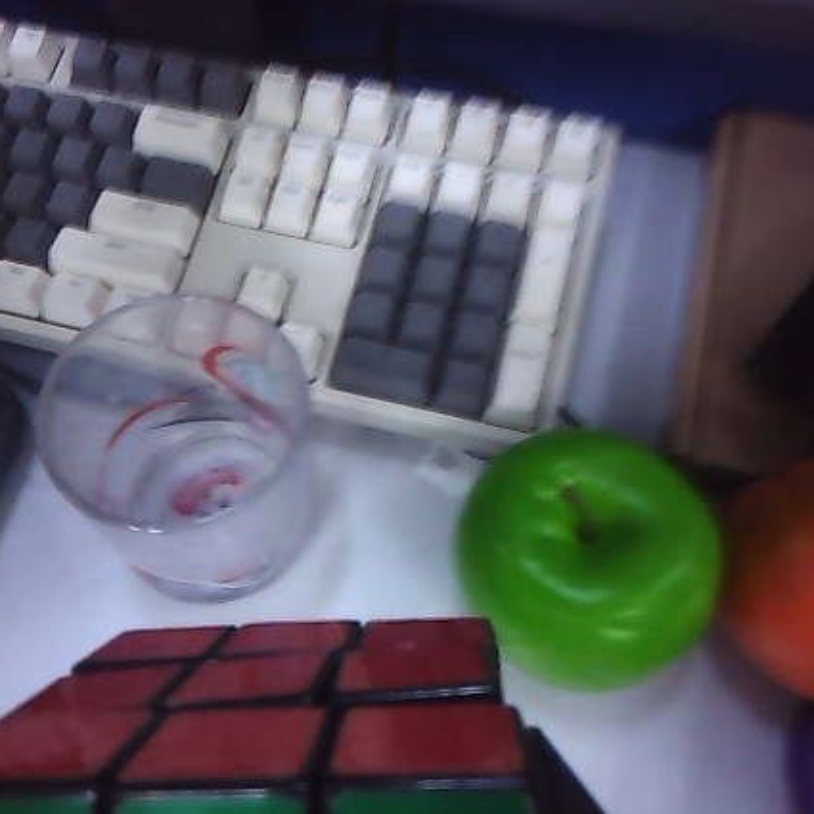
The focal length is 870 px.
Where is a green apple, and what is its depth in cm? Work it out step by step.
Location: (587, 542)
Edges: (516, 447), (664, 663)
Size in pixels = sqrt((664 - 516)**2 + (663 - 447)**2) = 262 px
Real size ~ 7.6 cm
Depth = focal length * real size / size in pixels = 870 * 7.6 / 262 = 25.2 cm
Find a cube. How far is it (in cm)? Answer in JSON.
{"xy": [213, 797], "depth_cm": 7.6}
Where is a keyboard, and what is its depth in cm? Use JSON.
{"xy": [412, 232], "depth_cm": 33.1}
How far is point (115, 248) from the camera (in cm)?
33.5
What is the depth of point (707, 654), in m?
0.304
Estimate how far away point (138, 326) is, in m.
0.274
